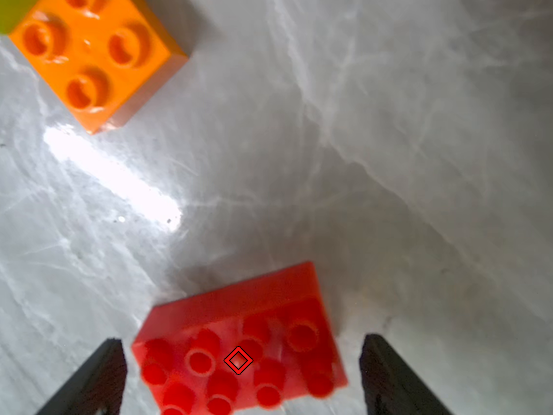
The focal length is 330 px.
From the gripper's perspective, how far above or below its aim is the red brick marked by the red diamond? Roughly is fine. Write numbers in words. Down: two millimetres.
